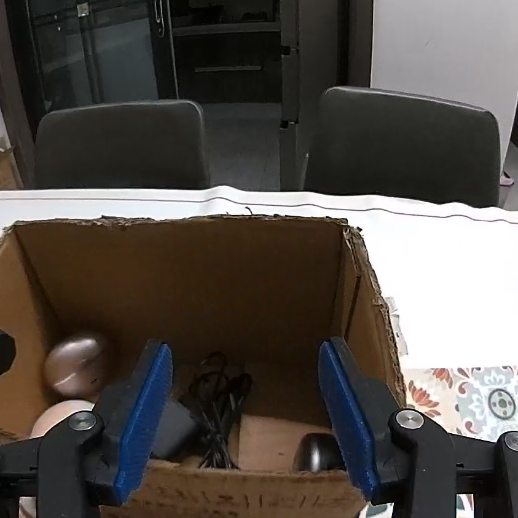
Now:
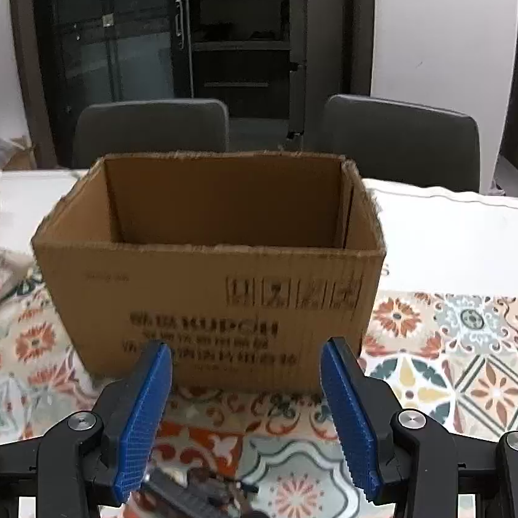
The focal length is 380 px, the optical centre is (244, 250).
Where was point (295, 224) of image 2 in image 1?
[276, 307]
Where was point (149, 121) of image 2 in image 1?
[114, 129]
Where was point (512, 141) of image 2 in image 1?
[517, 124]
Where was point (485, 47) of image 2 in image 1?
[495, 27]
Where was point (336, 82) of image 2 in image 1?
[332, 65]
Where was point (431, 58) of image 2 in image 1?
[436, 39]
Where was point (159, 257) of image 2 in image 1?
hidden
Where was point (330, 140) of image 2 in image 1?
[327, 141]
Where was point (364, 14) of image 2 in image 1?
out of view
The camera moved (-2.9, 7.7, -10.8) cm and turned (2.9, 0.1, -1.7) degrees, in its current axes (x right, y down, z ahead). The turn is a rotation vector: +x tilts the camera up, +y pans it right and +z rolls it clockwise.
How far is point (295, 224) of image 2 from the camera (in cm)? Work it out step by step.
In image 1: (276, 307)
Lens distortion: small
Corrected for the turn = (276, 307) rotated by (-2.9, -0.1, 1.7) degrees = (274, 328)
Shift in y = 328 - 224 = 104 px
Pixels from centre = 328 - 250 = 78 px
Depth = (focal length * move down - pixels from centre * move ahead) / shift = (380 * 7.7 - 78 * (-10.8)) / 104 = (2926 - (-842.4)) / 104 = 3768.4 / 104 = 36.2 cm
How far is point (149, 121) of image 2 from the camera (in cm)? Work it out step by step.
In image 1: (114, 129)
Lens distortion: too large to triangulate
Depth ≈ 73.8 cm
